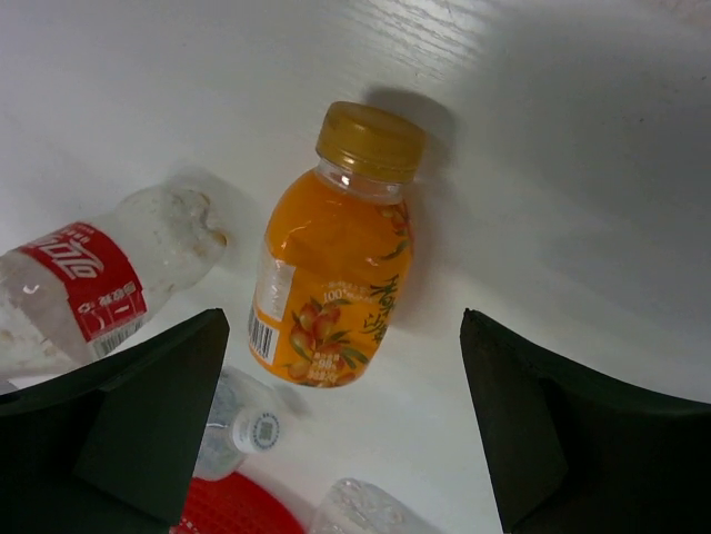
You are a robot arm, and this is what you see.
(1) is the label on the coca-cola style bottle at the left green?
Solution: no, it's red
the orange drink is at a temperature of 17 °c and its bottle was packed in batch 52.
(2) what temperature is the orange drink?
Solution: the orange drink is at 17 °c.
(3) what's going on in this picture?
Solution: a small bottle of orange drink lies on a white surface between two dark gripper fingers, with some clear plastic bottles and a red object off to the left and bottom.
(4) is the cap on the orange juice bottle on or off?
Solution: it's on
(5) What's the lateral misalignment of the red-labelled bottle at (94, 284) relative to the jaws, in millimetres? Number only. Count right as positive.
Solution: -110
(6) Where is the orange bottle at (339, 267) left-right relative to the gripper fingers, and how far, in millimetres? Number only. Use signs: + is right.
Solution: -1
